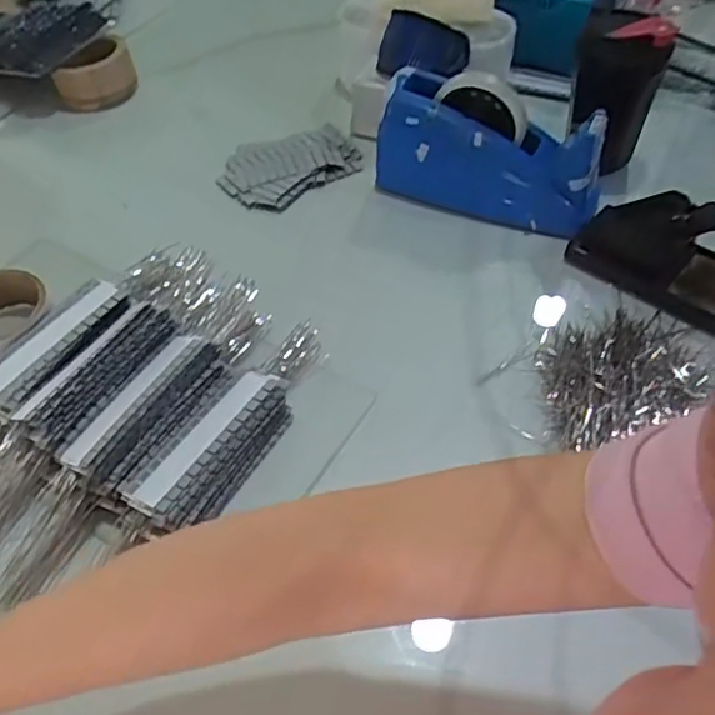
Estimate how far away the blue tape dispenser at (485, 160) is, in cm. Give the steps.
Opposite edges: (378, 128), (598, 179)
Actual size ≈ 21.6 cm
Apparent size = √((598 − 378)² + (179 − 128)²) = 226 px
Focal length ≈ 720 px
Distance from the camera = focal length × actual size ÷ apparent size = 720 × 21.6 ÷ 226 = 68.8 cm
